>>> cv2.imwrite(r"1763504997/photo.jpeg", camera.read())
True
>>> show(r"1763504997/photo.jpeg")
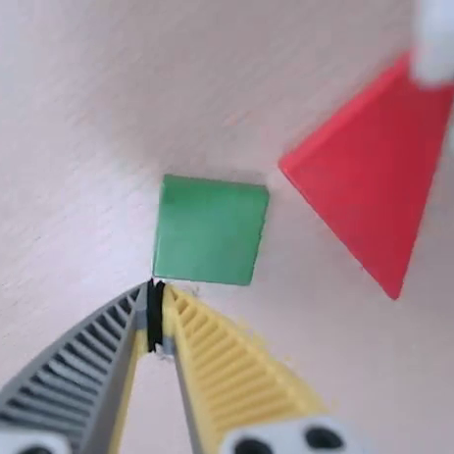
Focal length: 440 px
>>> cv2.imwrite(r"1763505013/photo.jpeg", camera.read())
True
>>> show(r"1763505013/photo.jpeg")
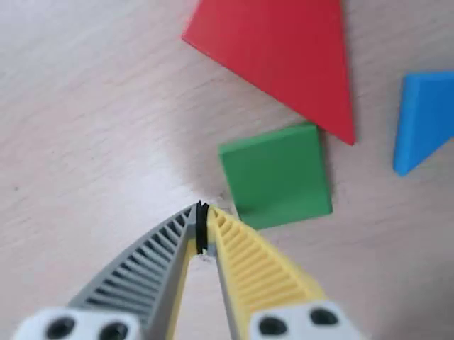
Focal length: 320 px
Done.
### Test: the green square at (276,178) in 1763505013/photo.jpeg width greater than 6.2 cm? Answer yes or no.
no

